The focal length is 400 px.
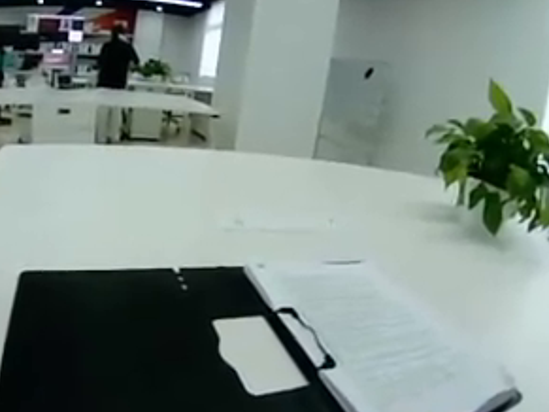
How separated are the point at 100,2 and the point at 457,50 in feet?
19.210

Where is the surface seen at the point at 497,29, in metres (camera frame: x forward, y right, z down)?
(2.412, 1.713, -1.324)

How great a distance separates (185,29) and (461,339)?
7294 millimetres

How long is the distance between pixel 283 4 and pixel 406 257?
264.9 cm

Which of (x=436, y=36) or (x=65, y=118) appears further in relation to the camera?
(x=436, y=36)

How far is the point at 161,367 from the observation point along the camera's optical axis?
11.69 inches

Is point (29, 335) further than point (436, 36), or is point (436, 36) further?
point (436, 36)

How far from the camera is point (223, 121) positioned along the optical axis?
10.266 feet

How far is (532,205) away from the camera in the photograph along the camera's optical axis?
89.1 cm

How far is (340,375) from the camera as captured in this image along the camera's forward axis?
0.324 m

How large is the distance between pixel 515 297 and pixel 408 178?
2.935 ft

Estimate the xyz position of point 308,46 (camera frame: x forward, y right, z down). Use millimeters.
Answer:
(2966, 306, -1258)

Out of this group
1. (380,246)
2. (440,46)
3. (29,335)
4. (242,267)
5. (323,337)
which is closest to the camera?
(29,335)

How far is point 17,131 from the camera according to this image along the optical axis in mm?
4242

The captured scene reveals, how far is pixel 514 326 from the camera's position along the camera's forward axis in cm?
49.6

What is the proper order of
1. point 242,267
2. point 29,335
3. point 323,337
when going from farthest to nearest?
point 242,267
point 323,337
point 29,335

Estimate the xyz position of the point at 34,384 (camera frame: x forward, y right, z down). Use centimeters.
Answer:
(23.9, -17.9, 13.5)

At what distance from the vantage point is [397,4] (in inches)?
129.69

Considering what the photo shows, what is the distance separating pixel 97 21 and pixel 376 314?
7.133 m

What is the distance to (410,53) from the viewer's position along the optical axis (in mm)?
3192

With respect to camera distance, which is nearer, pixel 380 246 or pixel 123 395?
pixel 123 395

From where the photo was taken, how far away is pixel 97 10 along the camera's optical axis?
5.853 m

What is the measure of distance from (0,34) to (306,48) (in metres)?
4.307
